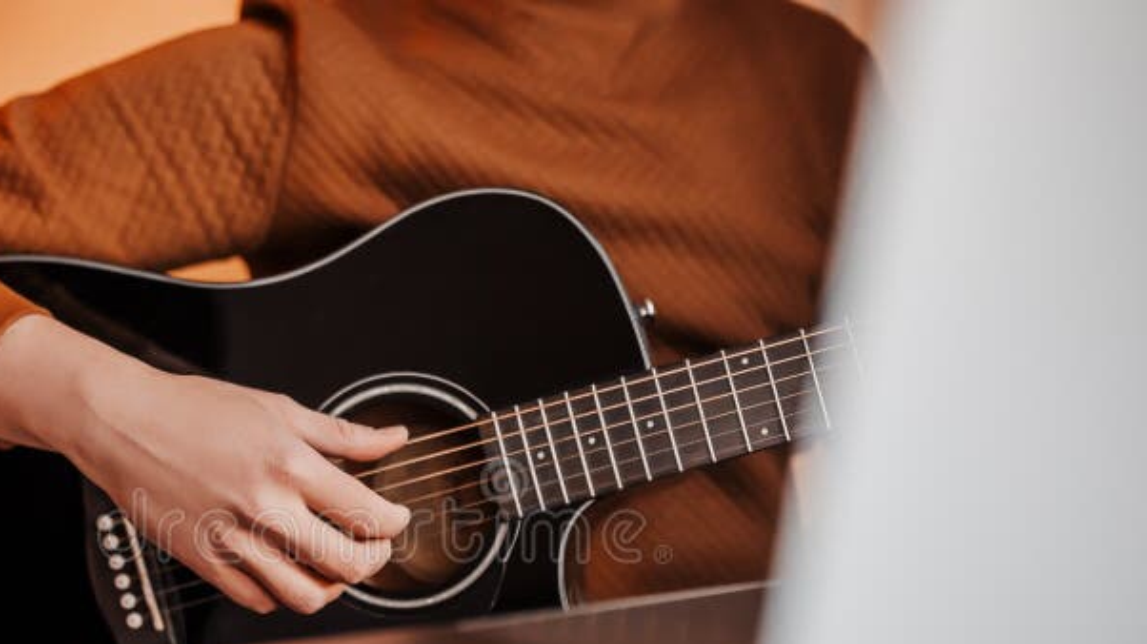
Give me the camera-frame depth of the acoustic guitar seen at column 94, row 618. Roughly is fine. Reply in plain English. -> I'd estimate 1.3m.
